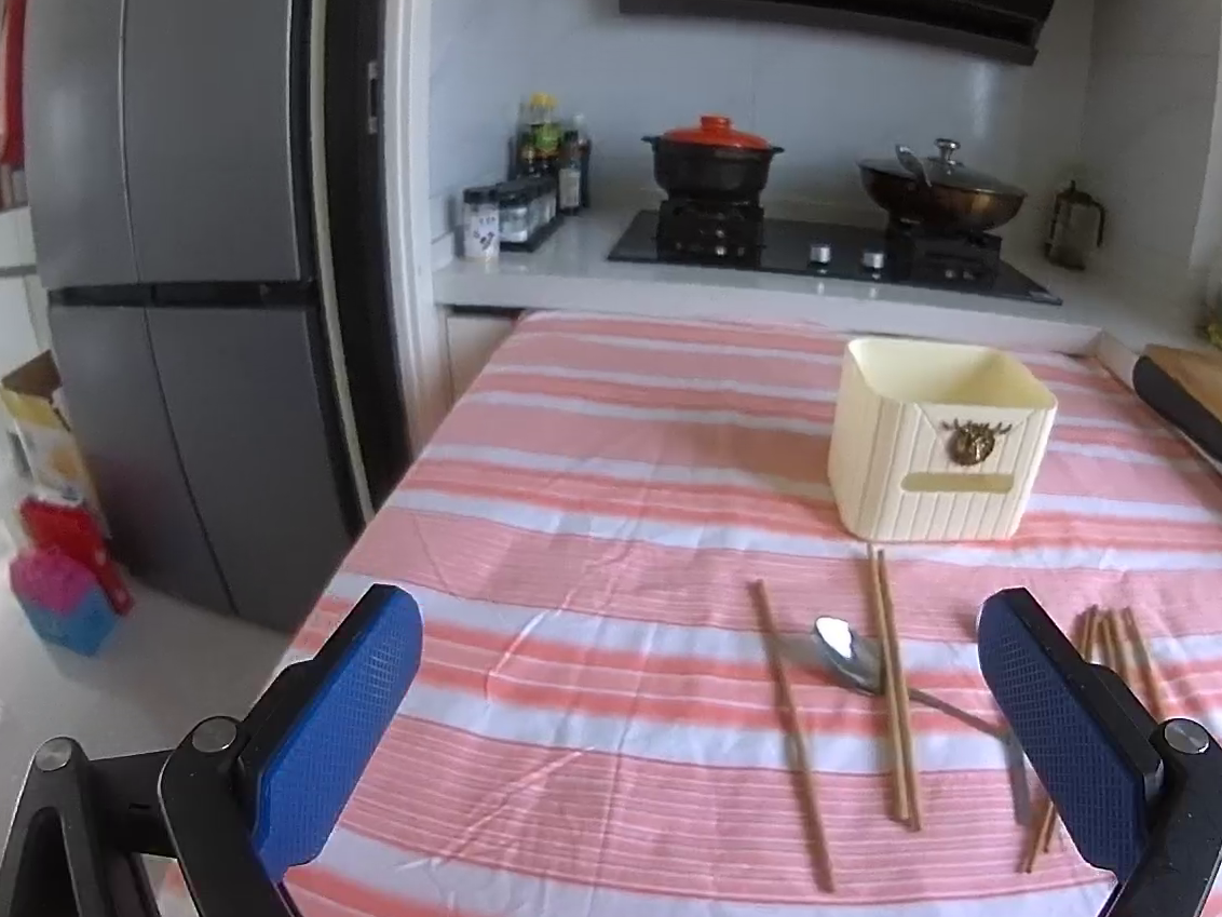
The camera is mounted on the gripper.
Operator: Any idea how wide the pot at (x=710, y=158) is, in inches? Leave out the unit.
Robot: 8.0
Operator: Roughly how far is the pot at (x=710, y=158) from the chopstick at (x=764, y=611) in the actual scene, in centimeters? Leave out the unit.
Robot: 83.8
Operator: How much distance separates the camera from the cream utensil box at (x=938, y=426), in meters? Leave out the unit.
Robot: 0.468
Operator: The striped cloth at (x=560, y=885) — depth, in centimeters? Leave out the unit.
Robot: 24.9
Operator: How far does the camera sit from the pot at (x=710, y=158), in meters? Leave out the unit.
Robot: 1.068
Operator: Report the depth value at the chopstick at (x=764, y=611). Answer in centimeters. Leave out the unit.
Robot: 43.8
